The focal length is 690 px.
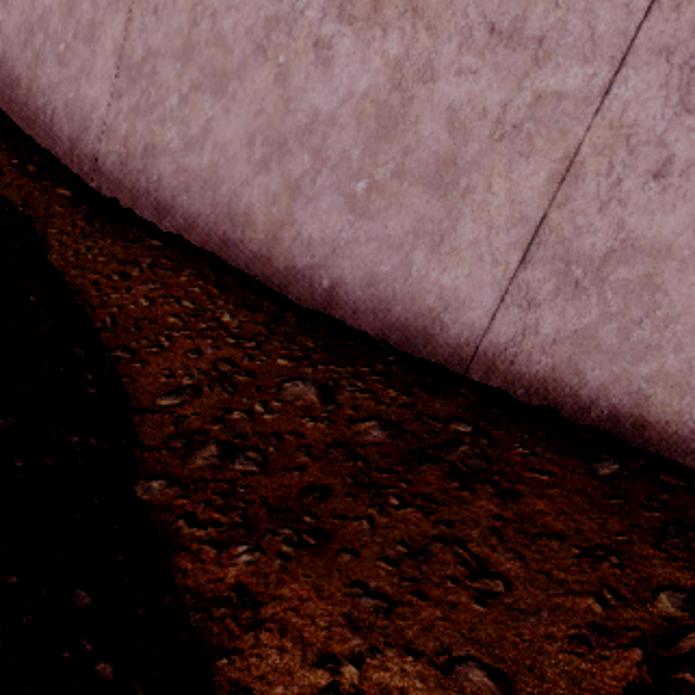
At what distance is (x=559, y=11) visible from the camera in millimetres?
3230

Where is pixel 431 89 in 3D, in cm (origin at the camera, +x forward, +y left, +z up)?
(364, -39, 121)

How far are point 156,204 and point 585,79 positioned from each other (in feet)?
10.4

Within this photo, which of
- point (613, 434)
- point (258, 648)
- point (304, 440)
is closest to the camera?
point (258, 648)

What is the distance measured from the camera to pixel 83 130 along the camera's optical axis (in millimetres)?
6042

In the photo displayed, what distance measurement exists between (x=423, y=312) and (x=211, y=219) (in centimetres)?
190

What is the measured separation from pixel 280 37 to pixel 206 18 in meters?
0.82

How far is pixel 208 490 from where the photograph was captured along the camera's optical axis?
2.32 metres

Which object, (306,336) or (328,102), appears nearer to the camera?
(306,336)

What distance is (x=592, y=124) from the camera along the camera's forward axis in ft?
10.1

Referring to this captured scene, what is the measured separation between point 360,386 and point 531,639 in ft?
5.02

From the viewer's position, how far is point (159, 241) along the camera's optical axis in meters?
4.76

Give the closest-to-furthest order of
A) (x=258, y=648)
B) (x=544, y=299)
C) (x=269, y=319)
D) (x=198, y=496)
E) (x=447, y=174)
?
1. (x=258, y=648)
2. (x=198, y=496)
3. (x=544, y=299)
4. (x=447, y=174)
5. (x=269, y=319)

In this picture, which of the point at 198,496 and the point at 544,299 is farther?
the point at 544,299

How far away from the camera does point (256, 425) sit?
2768mm

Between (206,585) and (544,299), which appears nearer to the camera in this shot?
(206,585)

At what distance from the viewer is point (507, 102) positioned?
3.35 m

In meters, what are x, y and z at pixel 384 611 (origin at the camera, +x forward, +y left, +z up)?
(1.81, -0.10, -0.72)

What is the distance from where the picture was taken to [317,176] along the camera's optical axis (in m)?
4.12

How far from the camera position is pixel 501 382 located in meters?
3.24

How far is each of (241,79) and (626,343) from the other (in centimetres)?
300

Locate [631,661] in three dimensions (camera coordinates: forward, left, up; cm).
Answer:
(168, -69, -78)

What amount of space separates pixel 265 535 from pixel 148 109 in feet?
13.8
